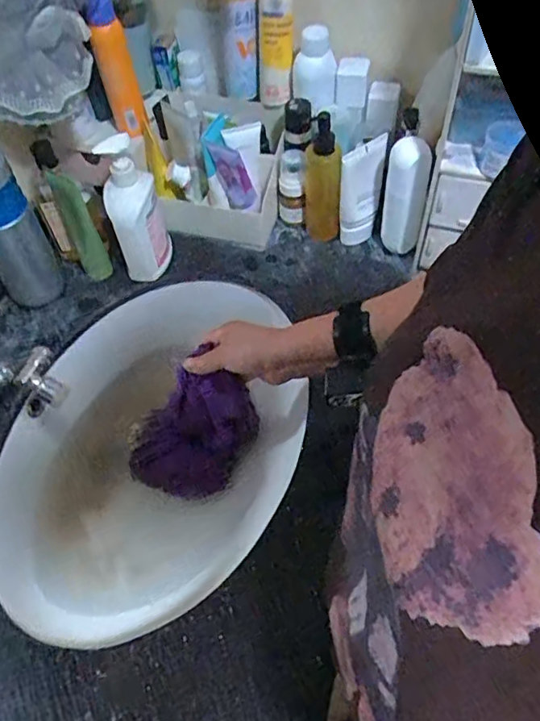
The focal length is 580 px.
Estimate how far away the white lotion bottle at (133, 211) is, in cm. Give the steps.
Edges: (118, 157), (155, 281)
True size ≈ 16.9 cm
Size in the image = √((155 − 118)² + (281 − 157)²) = 129 px
Depth = focal length × true size / size in the image = 580 × 16.9 / 129 = 76.0 cm
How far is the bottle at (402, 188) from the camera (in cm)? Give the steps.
Edges: (414, 135), (396, 255)
True size ≈ 15.5 cm
Size in the image = √((414 − 396)² + (255 − 135)²) = 121 px
Depth = focal length × true size / size in the image = 580 × 15.5 / 121 = 74.3 cm
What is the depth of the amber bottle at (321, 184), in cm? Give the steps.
Edges: (322, 111), (322, 241)
True size ≈ 17.5 cm
Size in the image = 241 − 111 = 130 px
Depth = focal length × true size / size in the image = 580 × 17.5 / 130 = 78.1 cm
